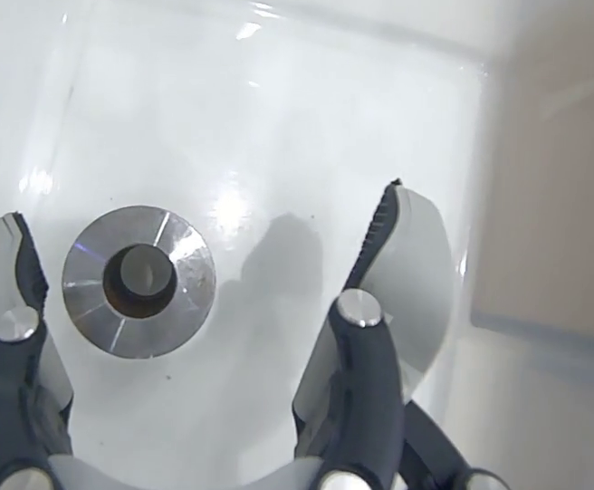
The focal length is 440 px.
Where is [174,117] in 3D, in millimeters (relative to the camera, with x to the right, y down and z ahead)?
(-46, -47, 152)

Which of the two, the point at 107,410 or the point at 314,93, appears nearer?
the point at 107,410

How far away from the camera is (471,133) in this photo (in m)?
0.186

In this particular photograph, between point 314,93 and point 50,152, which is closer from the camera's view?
point 50,152

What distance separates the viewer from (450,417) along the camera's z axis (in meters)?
0.182

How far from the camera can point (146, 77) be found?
149mm

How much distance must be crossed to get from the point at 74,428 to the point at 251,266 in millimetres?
85

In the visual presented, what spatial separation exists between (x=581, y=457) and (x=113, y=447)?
143 mm

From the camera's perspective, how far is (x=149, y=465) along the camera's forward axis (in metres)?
0.152

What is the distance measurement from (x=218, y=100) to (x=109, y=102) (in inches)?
1.61

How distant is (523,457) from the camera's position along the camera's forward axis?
152 millimetres

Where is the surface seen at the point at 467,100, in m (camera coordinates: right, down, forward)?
(0.068, -0.059, 0.185)

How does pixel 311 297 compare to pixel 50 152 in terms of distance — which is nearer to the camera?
pixel 50 152

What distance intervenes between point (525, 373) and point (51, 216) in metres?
0.170

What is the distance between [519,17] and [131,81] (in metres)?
0.142

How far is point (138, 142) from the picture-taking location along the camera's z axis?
0.148 m

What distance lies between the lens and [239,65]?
0.159 metres

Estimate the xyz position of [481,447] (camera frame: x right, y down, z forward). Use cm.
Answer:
(6.4, 7.2, 17.0)

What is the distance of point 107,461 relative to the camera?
0.484 feet

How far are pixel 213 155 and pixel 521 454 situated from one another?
0.141 m

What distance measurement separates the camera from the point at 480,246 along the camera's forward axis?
0.183 meters
